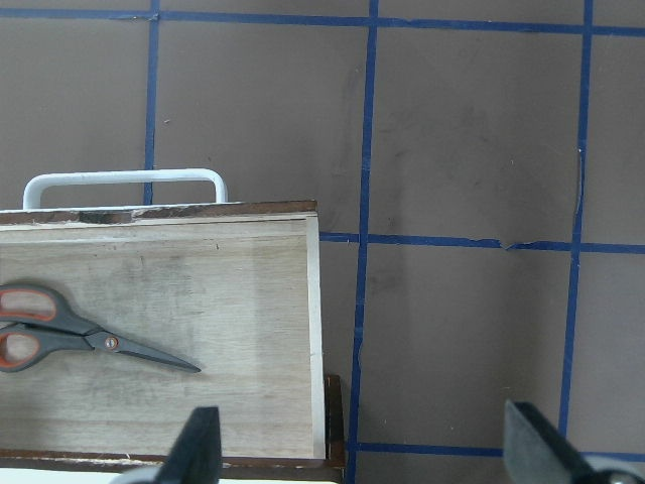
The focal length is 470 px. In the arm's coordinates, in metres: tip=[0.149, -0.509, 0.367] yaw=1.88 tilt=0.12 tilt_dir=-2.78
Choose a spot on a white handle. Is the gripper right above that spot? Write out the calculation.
White handle: pixel (38, 184)
Spot straight below the gripper: (341, 301)
Gap right in the image ≈ -0.246 m
Gap up in the image ≈ 0.116 m
Image right, in the arm's axes = (cos(yaw), sin(yaw)) = (cos(1.88), sin(1.88)) = (-0.304, 0.953)
Image up, in the arm's axes = (-sin(yaw), cos(yaw)) = (-0.953, -0.304)
Move = gap right * image right + gap up * image up = -0.246 * (-0.304, 0.953) + 0.116 * (-0.953, -0.304) = (-0.036, -0.270) m
Goal = tip + move = (0.149, -0.509) + (-0.036, -0.270) = (0.113, -0.779) m
Length of the move = sqrt((-0.036)^2 + (-0.270)^2) = 0.272 m
Lined up (within 0.02 m)? 0.272 >= 0.02, so no
